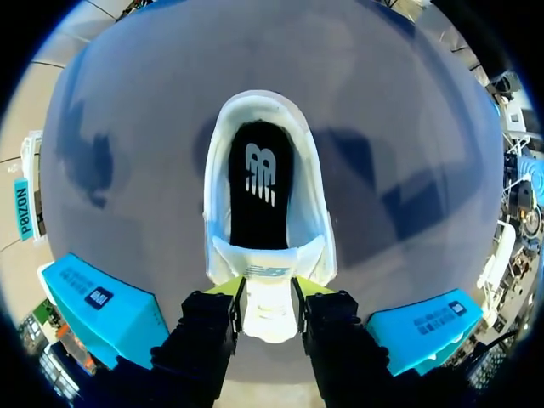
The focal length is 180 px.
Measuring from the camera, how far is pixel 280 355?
28.2cm

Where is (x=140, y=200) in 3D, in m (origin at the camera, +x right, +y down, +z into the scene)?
(-0.191, -0.012, 0.215)

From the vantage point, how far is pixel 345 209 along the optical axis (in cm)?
21.3

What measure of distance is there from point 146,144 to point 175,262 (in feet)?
0.584

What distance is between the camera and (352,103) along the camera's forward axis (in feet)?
0.599

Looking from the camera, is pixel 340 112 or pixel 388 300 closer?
pixel 340 112

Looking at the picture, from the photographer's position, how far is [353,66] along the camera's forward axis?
16.9 cm

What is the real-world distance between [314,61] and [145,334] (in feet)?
1.629

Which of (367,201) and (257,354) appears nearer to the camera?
(367,201)

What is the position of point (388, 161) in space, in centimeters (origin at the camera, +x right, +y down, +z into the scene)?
(15.9, -6.3, 19.7)

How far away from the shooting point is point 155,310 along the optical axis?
0.247m

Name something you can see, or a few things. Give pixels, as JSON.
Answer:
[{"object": "white tongue", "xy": [270, 310]}]

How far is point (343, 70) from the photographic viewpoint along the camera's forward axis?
0.172 m

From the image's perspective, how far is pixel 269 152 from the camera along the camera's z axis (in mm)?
158

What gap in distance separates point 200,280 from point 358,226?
0.238 m

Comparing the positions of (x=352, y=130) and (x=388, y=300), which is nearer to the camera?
(x=352, y=130)

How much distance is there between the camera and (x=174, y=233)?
0.735 ft

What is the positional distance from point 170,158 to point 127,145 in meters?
0.091
